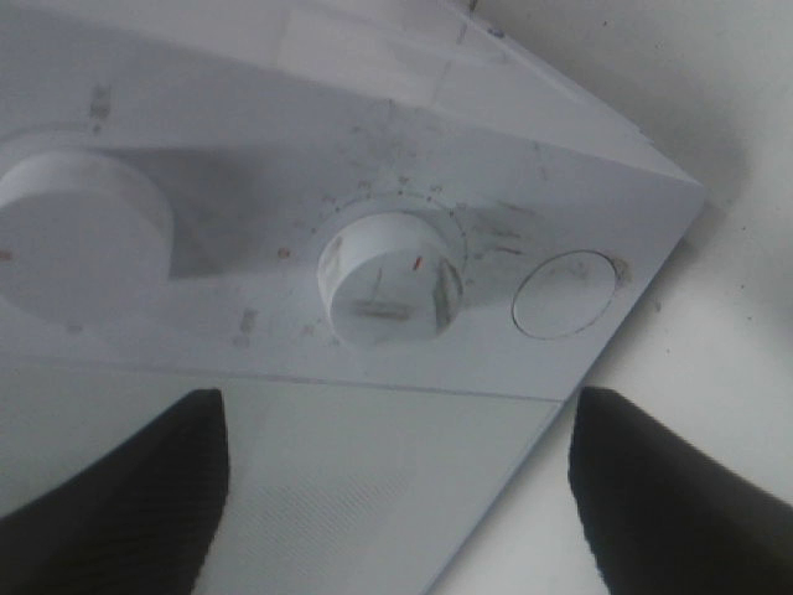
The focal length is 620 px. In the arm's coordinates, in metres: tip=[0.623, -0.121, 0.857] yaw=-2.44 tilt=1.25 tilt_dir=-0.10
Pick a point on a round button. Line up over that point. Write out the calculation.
Round button: at (568, 291)
Spot straight below the gripper: (779, 460)
Offset right in the picture ≈ -0.028 m
Offset up in the picture ≈ 0.051 m
Picture right, in the arm's axes = (cos(yaw), sin(yaw)) = (cos(-2.44), sin(-2.44)) = (-0.764, -0.645)
Picture up, in the arm's axes = (-sin(yaw), cos(yaw)) = (0.645, -0.764)
Move = offset right * picture right + offset up * picture up = -0.028 * (-0.764, -0.645) + 0.051 * (0.645, -0.764) = (0.054, -0.021) m
Goal = tip + move = (0.623, -0.121) + (0.054, -0.021) = (0.677, -0.142) m
Length of the move = sqrt(0.054^2 + (-0.021)^2) = 0.058 m
Lined up to begin with (within 0.02 m)? 0.058 >= 0.02, so no
